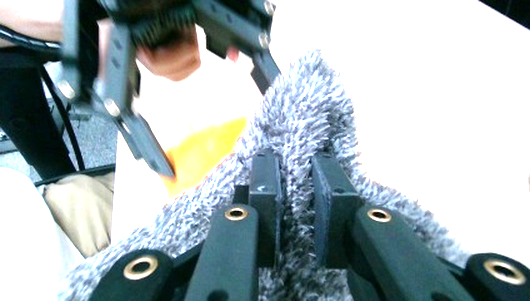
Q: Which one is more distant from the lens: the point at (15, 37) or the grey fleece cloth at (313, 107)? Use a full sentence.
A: Comparing the point at (15, 37) with the grey fleece cloth at (313, 107), the object at greater depth is the point at (15, 37).
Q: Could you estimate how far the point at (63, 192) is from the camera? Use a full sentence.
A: The estimated depth of the point at (63, 192) from the camera is 12.9 inches.
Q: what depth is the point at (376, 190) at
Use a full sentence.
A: The distance from the camera to the point at (376, 190) is 3.8 inches.
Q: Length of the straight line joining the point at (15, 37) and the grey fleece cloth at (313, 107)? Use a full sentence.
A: The distance of the point at (15, 37) from the grey fleece cloth at (313, 107) is about 13.3 inches.
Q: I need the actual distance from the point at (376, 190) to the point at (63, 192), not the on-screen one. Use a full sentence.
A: The real-world distance between the point at (376, 190) and the point at (63, 192) is approximately 14.5 inches.
